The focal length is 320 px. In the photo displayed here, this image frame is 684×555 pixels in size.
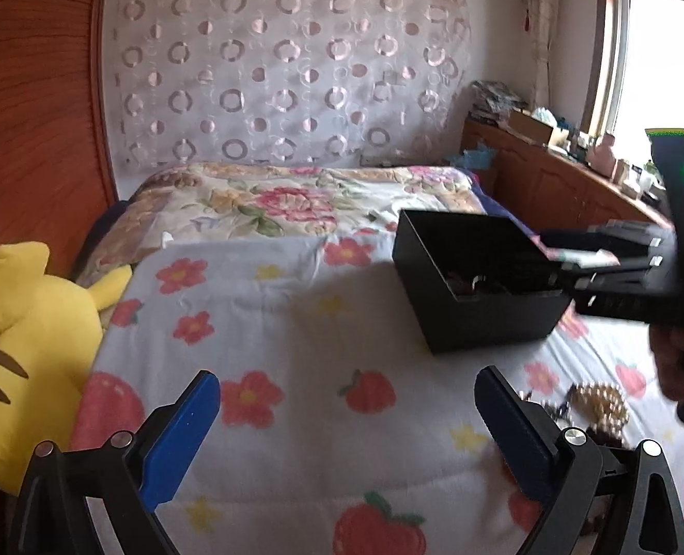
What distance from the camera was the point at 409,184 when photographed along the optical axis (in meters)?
1.260

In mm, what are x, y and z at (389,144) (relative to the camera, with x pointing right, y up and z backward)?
(316, 897, -2001)

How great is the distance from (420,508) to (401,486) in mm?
18

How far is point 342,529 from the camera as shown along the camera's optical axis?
127mm

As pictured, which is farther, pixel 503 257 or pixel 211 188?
pixel 211 188

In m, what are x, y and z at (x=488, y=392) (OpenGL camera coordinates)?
(0.051, -0.039, -0.096)

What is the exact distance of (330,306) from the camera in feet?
0.866

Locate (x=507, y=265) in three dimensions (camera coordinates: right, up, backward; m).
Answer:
(0.174, 0.013, -0.304)

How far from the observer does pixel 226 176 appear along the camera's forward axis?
1.138 metres

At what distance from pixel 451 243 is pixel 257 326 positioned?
20.3 centimetres

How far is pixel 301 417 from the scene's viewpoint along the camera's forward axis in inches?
7.16

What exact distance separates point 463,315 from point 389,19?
2.072 meters

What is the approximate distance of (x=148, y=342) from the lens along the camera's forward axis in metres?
0.213

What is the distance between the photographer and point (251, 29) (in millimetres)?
1376

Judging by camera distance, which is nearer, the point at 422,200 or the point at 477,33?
the point at 422,200

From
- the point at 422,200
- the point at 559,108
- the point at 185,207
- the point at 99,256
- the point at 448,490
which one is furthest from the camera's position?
the point at 559,108

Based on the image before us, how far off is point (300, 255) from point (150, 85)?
1938 millimetres

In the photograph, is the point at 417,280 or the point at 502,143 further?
the point at 502,143

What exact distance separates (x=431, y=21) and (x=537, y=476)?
2289mm

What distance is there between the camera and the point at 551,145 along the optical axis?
1393mm

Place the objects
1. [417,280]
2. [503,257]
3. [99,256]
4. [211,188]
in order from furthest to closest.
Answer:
[211,188], [99,256], [503,257], [417,280]

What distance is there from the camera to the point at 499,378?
93 millimetres

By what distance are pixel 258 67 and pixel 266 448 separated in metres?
1.975
